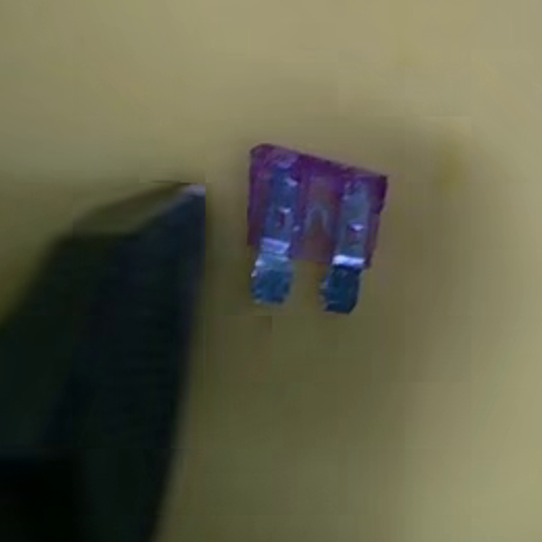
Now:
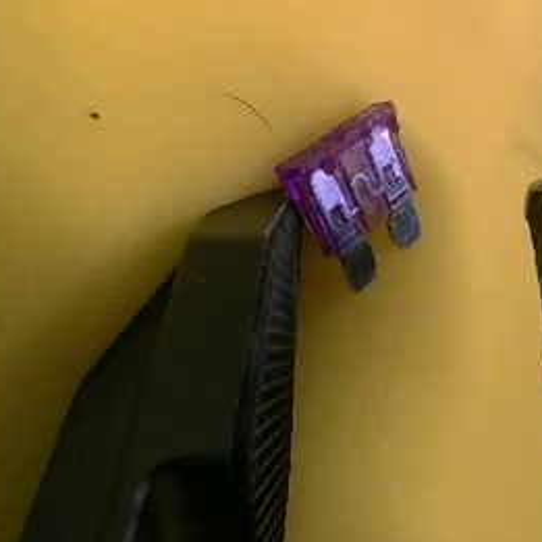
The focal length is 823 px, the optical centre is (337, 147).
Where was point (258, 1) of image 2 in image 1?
[515, 494]
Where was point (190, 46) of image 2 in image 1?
out of view
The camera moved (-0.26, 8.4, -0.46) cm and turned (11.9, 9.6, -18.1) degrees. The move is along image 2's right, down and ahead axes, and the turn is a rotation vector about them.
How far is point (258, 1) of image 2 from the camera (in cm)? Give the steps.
Match in image 1: (515, 494)
Lens distortion: small
Corrected for the turn = (515, 494) rotated by (-11.9, -9.6, 18.1) degrees = (232, 732)
Parallax in y = 732 - 1 = 731 px
Pixels from centre = 732 - 147 = 585 px
Depth = (focal length × move down - pixels from centre × move ahead) / parallax = (823 × 8.4 - 585 × (-0.46)) / 731 = (6913.2 - (-269.1)) / 731 = 7182.3 / 731 = 9.8 cm
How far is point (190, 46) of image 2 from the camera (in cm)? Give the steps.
Match in image 1: out of view, so can't triangulate
Estimated depth ≈ 8.8 cm
